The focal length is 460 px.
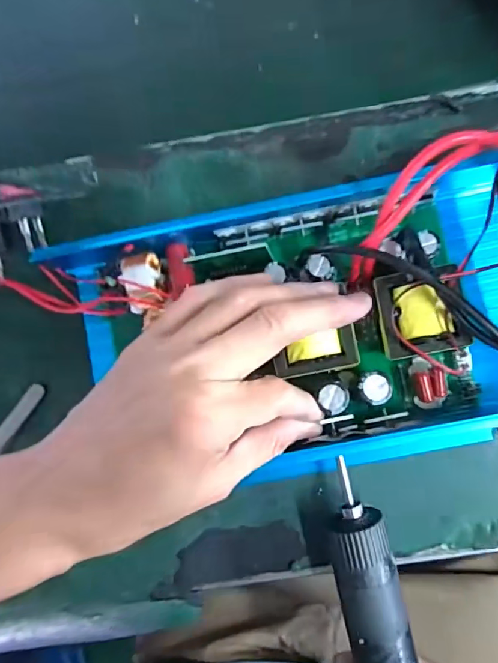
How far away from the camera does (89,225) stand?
0.323 m

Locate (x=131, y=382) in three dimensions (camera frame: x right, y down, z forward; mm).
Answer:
(-47, 21, 197)

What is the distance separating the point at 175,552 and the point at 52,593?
0.084 metres

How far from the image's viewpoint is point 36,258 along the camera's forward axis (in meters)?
0.264

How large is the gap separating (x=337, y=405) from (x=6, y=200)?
197 mm

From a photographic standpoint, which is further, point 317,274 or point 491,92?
point 491,92

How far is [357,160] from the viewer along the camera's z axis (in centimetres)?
28.6

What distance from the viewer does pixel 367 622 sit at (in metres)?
0.235

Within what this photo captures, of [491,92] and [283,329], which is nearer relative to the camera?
[283,329]

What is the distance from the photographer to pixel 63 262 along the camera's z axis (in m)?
0.285

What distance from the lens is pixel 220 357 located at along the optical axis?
0.192 m

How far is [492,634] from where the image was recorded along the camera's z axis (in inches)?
15.60

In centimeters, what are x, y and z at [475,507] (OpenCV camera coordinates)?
(13.8, 10.6, 25.9)

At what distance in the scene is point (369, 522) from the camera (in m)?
0.242

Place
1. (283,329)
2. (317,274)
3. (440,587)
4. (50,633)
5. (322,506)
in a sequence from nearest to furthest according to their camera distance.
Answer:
(283,329)
(317,274)
(322,506)
(50,633)
(440,587)

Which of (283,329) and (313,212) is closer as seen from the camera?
(283,329)

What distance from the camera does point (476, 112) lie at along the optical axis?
0.902ft

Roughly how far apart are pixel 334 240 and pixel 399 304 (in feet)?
0.202

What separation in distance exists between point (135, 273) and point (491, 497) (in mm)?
245

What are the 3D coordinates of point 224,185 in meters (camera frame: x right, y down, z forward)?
(-0.013, -0.094, 0.302)

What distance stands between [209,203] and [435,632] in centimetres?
41.8

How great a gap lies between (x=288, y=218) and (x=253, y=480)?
0.160 meters

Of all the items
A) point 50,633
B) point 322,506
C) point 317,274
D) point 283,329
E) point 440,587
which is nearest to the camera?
point 283,329
